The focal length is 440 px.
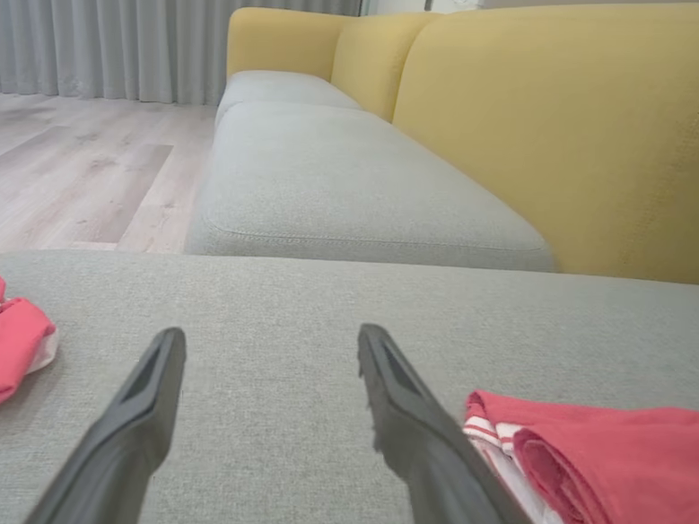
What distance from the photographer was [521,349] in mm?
353

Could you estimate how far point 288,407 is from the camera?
0.257 m

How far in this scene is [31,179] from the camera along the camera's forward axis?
5.099 feet

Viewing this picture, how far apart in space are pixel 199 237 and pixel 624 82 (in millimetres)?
650

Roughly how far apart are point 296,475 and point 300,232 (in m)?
0.430

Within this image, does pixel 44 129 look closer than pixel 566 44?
No

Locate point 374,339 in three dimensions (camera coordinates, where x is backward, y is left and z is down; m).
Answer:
(-0.102, -0.006, 0.018)

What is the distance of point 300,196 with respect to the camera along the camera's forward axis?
26.83 inches

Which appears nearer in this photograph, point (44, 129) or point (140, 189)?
point (140, 189)

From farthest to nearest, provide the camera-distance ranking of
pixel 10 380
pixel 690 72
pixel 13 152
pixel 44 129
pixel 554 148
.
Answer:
1. pixel 44 129
2. pixel 13 152
3. pixel 554 148
4. pixel 690 72
5. pixel 10 380

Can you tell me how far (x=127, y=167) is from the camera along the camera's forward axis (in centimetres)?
182.8

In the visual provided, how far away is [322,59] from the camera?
8.837 feet

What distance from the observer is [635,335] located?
1.335ft

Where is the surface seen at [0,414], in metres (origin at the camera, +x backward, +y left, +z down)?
(-0.212, 0.199, 0.086)

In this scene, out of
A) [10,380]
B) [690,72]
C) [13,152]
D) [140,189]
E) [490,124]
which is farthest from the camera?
[13,152]

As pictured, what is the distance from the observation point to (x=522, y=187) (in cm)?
89.8

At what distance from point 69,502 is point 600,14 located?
979 millimetres

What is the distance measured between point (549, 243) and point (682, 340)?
16.36 inches

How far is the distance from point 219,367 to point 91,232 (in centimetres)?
119.4

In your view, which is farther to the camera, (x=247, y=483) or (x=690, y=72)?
(x=690, y=72)

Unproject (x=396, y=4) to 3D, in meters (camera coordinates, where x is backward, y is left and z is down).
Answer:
(-2.671, -0.249, -1.451)

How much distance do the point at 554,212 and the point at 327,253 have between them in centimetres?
42.1

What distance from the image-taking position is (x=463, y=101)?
1.165 meters
